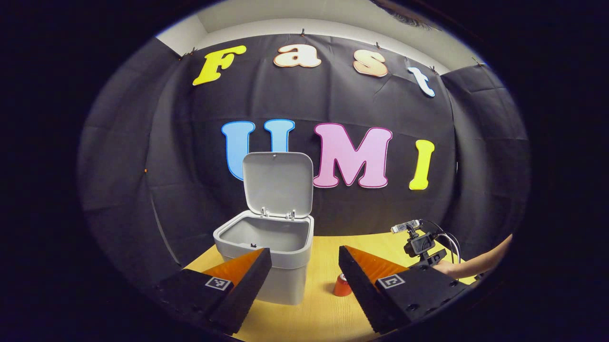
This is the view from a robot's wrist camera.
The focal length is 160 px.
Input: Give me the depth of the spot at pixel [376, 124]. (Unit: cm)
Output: Roughly 59.1 cm.
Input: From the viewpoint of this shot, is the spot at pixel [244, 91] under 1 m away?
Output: Yes.
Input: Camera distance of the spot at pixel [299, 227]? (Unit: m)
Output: Roughly 0.397 m.
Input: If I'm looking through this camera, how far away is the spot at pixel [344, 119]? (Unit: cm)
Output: Roughly 58.6 cm.
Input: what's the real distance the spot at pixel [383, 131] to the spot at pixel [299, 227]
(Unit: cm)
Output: Roughly 56.9 cm.
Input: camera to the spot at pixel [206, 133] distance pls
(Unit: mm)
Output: Roughly 573 mm.
